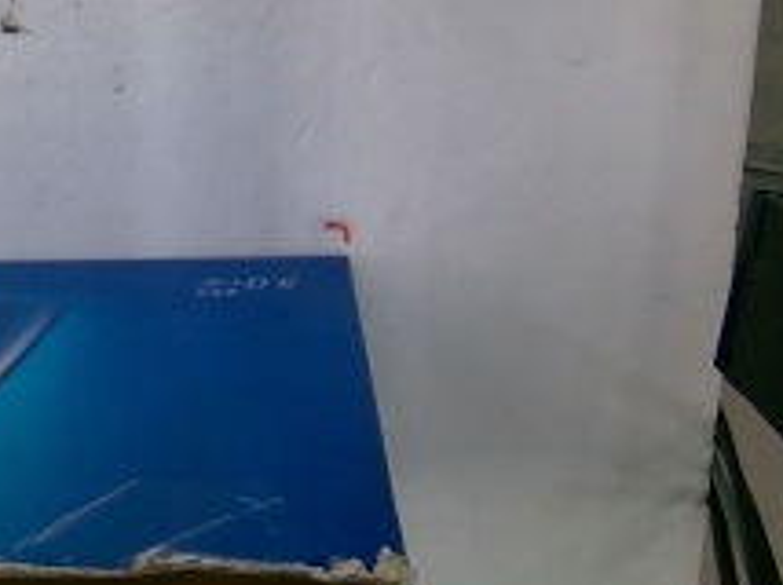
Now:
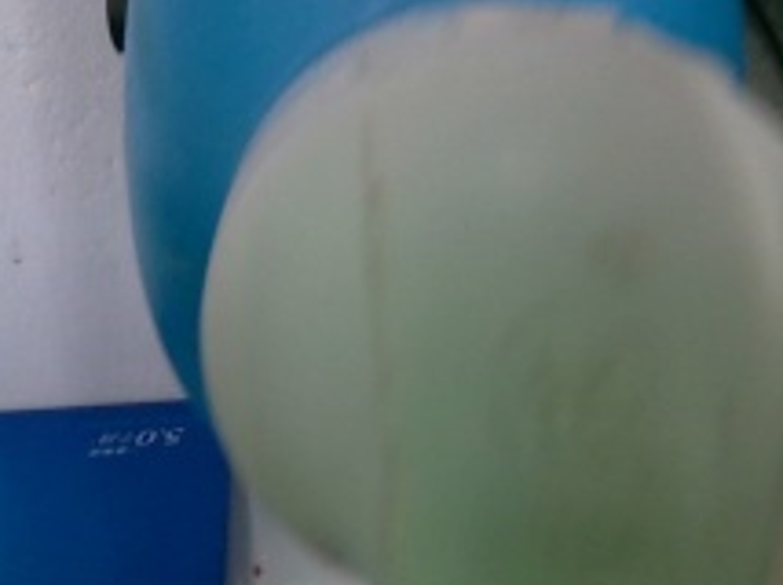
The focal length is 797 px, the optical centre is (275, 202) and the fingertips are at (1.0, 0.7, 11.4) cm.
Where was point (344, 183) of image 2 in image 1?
out of view
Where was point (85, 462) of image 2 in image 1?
[191, 300]
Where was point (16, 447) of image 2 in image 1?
[112, 286]
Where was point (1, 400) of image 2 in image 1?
[93, 247]
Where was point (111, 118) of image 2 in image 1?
out of view
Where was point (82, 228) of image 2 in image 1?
[195, 54]
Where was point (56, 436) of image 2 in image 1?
[156, 279]
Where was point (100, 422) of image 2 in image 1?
[204, 269]
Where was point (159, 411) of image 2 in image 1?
[268, 263]
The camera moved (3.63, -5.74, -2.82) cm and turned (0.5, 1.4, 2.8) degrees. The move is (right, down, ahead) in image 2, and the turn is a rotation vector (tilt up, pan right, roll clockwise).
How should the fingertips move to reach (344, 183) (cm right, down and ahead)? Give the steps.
In image 1: out of view, so can't triangulate
Estimated depth ≈ 6.8 cm
Right of the camera = (x - centre x) * depth / focal length = (344 - 275) * 6.8 / 797 = 0.6 cm
Down from the camera = (y - centre y) * depth / focal length = (183 - 202) * 6.8 / 797 = -0.2 cm
From the fingertips = (right, down, depth) - fingertips = (0.6, -0.2, 6.8) - (1.0, 0.7, 11.4) = (-0.4, -0.9, -4.6) cm
Between the fingers? no
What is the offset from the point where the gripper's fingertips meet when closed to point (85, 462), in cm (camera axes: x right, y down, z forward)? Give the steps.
In image 1: (191, 300)
Lens distortion: small
Corrected for the turn = (191, 300) rotated by (-0.5, -1.4, -2.8) degrees = (176, 312)
Shift in y = 312 - 462 = -150 px
Pixels from centre = 312 - 202 = 110 px
Depth = (focal length * move down - pixels from centre * move ahead) / shift = (797 * (-5.74) - 110 * (-2.82)) / (-150) = (-4574.78 - (-310.2)) / (-150) = -4264.58 / (-150) = 28.4 cm
Right of the camera = (x - centre x) * depth / focal length = (85 - 275) * 28.4 / 797 = -6.8 cm
Down from the camera = (y - centre y) * depth / focal length = (462 - 202) * 28.4 / 797 = 9.3 cm
From the fingertips = (right, down, depth) - fingertips = (-6.8, 9.3, 28.4) - (1.0, 0.7, 11.4) = (-7.8, 8.6, 17.0) cm
Between the fingers? no
